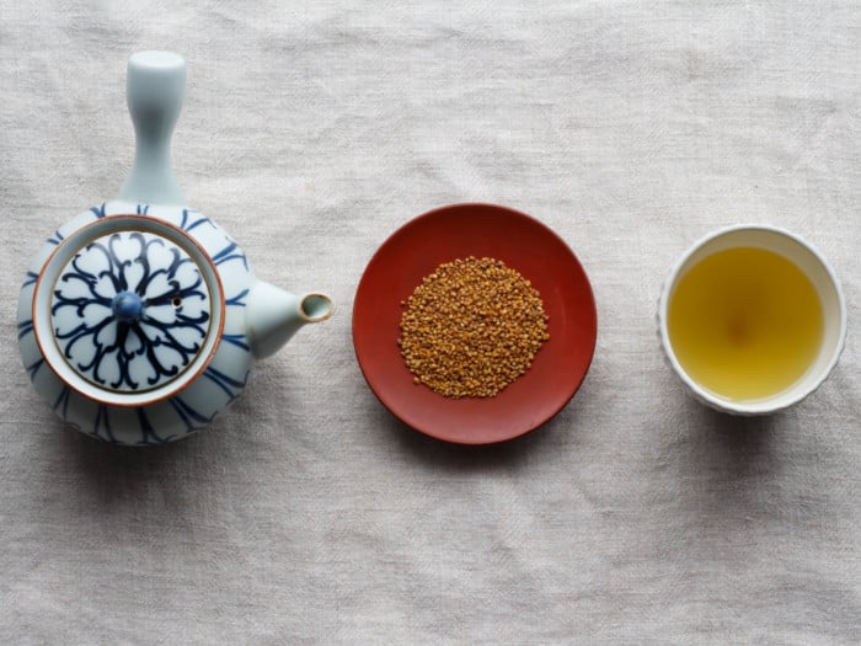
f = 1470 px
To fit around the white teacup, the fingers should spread 90 millimetres.
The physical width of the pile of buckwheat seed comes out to 74 millimetres.
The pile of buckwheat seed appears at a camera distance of 733 millimetres.
